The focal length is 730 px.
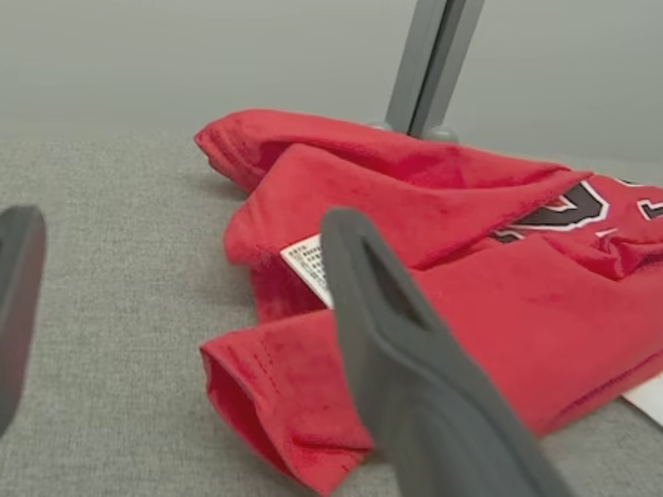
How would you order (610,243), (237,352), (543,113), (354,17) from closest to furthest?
(237,352) → (610,243) → (354,17) → (543,113)

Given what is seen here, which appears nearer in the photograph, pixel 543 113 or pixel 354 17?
pixel 354 17

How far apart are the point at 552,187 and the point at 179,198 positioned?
0.17 m

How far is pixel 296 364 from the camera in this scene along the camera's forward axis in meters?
0.23

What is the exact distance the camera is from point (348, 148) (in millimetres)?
348

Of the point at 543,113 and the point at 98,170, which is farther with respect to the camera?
the point at 543,113

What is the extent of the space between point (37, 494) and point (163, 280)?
10.7 cm

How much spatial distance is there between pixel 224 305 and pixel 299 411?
7.7 centimetres

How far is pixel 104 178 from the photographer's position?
0.36m

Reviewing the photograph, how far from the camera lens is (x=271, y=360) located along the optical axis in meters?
0.23

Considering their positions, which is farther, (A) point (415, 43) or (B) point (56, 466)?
(A) point (415, 43)

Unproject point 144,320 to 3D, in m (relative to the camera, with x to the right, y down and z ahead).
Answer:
(-0.073, 0.028, 0.278)

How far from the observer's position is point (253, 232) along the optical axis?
28.5 cm

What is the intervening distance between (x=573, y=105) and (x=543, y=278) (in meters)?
0.57

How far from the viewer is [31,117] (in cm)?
69.5

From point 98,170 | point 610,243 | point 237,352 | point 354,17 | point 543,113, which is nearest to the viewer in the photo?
point 237,352

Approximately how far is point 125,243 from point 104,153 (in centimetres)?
9.1

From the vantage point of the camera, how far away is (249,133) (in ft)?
1.12

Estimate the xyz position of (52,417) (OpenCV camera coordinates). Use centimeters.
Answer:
(-9.2, 5.7, 23.5)

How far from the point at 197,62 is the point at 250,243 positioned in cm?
46.2

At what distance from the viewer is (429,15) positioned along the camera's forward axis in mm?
715

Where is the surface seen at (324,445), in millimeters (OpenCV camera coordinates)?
(-3, 61, 234)

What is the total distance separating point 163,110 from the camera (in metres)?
0.71
